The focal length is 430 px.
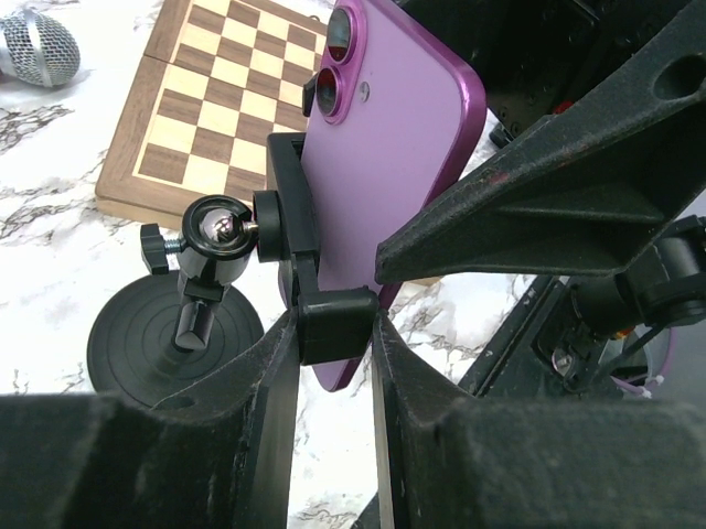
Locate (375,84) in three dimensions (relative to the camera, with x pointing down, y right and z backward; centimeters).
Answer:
(-5.3, 0.6, -12.4)

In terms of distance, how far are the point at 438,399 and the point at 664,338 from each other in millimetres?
593

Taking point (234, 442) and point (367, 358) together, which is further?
point (367, 358)

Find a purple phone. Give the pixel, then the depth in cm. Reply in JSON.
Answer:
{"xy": [386, 143], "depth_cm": 12.3}

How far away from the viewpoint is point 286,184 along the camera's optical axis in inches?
6.21

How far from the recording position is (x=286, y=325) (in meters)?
0.130

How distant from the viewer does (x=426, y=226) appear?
0.361 feet

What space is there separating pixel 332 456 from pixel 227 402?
0.260 meters

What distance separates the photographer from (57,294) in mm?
280

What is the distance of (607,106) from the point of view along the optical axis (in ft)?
0.306

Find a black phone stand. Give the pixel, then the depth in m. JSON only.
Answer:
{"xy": [289, 220], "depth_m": 0.148}

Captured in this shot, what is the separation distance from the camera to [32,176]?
0.999 ft

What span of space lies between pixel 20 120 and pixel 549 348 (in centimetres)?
50.1

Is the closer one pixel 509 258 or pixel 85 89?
pixel 509 258

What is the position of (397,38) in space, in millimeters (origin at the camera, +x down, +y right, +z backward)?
(-61, 11, -113)

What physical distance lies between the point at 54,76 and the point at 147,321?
20.2cm

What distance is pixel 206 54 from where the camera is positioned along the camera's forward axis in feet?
1.270

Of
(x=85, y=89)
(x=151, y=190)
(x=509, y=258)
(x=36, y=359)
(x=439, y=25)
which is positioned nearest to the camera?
(x=509, y=258)

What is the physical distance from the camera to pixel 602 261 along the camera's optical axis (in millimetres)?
131
